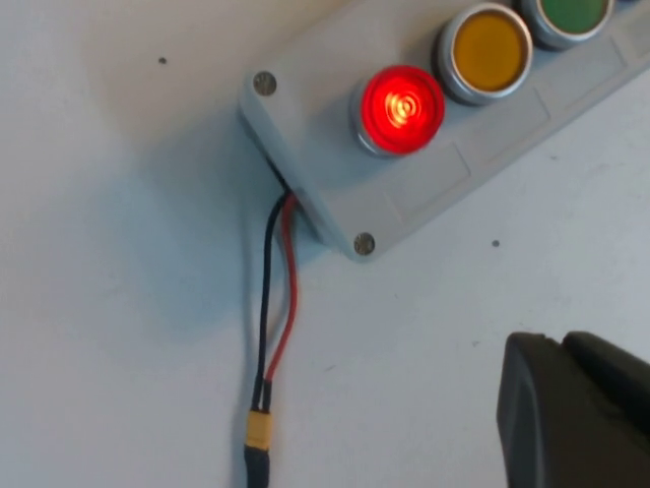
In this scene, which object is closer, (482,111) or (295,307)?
(482,111)

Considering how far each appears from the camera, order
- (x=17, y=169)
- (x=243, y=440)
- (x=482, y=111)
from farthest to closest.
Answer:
(x=243, y=440) > (x=17, y=169) > (x=482, y=111)

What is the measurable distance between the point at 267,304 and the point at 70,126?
4.20 inches

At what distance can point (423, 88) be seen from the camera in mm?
181

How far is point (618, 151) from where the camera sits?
0.282 metres

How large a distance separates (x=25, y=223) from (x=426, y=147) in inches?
6.28

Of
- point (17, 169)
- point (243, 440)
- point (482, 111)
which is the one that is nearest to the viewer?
point (482, 111)

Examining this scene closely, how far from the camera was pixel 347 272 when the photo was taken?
268 mm

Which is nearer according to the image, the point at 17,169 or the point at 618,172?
the point at 17,169

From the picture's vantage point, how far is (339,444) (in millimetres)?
272

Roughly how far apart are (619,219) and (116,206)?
222 mm

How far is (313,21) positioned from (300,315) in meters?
0.124

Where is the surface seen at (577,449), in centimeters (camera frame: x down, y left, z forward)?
(2.3, -3.0, 7.2)

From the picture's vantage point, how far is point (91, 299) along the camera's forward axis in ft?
0.827

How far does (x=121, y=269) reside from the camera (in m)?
0.253

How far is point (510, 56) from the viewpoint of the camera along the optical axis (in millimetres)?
191

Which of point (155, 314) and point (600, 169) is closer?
point (155, 314)

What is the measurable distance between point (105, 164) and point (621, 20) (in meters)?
0.198

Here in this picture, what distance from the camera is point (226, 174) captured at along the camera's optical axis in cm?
25.8

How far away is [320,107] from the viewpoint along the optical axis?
195mm

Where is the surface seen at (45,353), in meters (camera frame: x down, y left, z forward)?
(0.041, 0.110, 0.251)

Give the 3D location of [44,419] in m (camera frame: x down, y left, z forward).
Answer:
(0.068, 0.112, 0.253)
